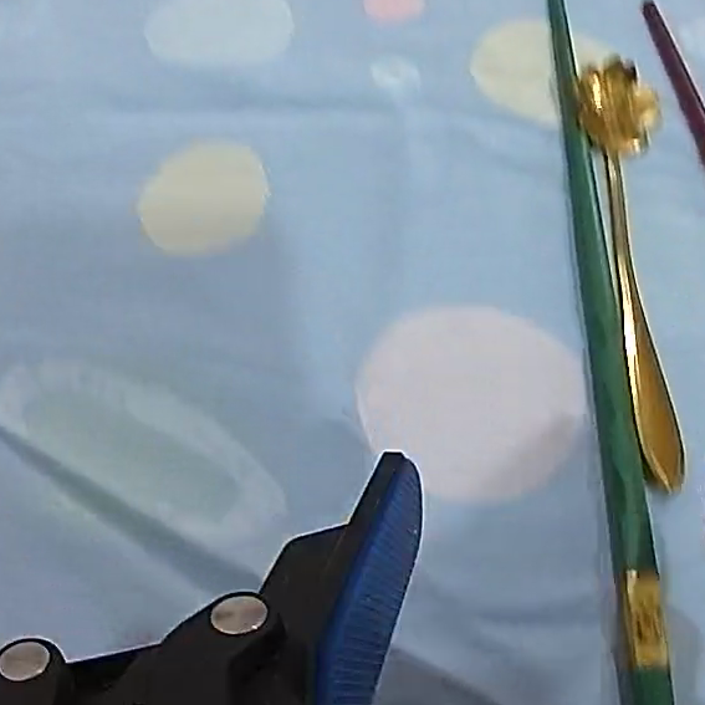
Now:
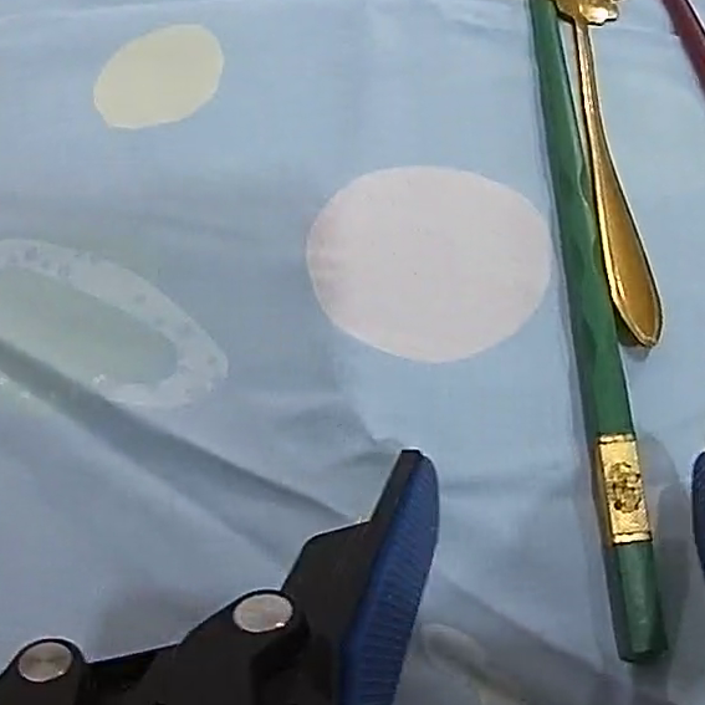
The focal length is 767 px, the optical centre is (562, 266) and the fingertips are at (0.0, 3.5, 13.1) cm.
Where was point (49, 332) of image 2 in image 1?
[110, 460]
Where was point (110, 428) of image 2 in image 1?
[175, 556]
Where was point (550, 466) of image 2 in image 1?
[579, 598]
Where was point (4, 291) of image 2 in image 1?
[62, 414]
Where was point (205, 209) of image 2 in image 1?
[256, 343]
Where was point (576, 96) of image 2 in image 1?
[607, 235]
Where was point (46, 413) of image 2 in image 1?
[111, 537]
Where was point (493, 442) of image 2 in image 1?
[526, 574]
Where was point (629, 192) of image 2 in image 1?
[656, 336]
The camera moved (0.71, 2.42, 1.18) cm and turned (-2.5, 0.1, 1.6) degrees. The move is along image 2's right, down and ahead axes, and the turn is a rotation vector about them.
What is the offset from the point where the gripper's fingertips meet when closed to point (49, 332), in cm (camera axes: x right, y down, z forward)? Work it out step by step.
Match in image 1: (110, 460)
Lens distortion: too large to triangulate
Estimated depth ≈ 12.8 cm
Right of the camera ≈ -10.3 cm
Down from the camera ≈ 1.3 cm
Offset = (right, down, depth) − fingertips = (-10.3, 1.3, 12.8) − (0.0, 3.5, 13.1) = (-10.3, -2.2, -0.3) cm
Between the fingers? no
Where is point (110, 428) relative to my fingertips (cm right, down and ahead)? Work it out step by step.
Match in image 1: (175, 556)
Lens distortion: too large to triangulate
Estimated depth ≈ 12.2 cm
Right of the camera ≈ -8.4 cm
Down from the camera ≈ 3.0 cm
Offset = (right, down, depth) − fingertips = (-8.4, 3.0, 12.2) − (0.0, 3.5, 13.1) = (-8.4, -0.5, -0.9) cm
Between the fingers? no
